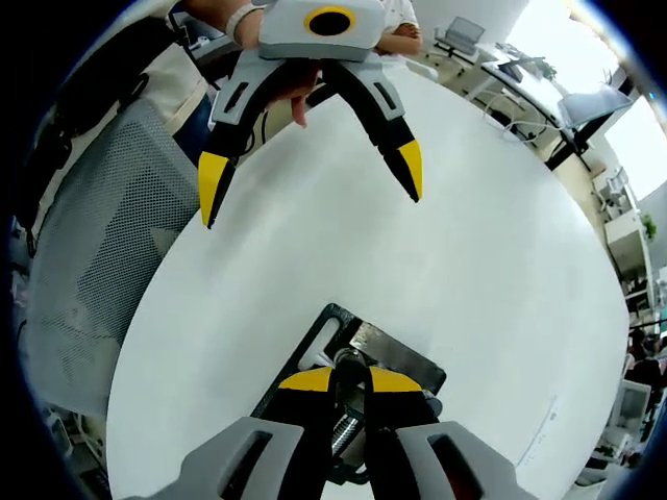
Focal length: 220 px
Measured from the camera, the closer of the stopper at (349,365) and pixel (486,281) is the stopper at (349,365).
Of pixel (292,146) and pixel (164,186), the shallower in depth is pixel (164,186).
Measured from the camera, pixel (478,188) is 258 millimetres away.
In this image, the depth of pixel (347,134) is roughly 258 millimetres.
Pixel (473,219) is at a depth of 242 millimetres.
